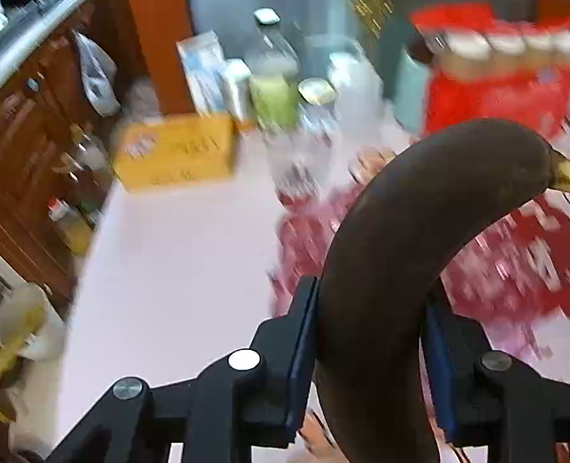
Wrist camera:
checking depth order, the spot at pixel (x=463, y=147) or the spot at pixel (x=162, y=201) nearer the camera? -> the spot at pixel (x=463, y=147)
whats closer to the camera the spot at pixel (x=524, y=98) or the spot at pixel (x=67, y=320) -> the spot at pixel (x=524, y=98)
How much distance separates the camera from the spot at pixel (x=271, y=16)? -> 0.477 m
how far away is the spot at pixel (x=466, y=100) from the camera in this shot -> 0.444 m
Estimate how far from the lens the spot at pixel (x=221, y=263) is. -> 0.491 m
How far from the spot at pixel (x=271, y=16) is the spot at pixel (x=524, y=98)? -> 0.381 m
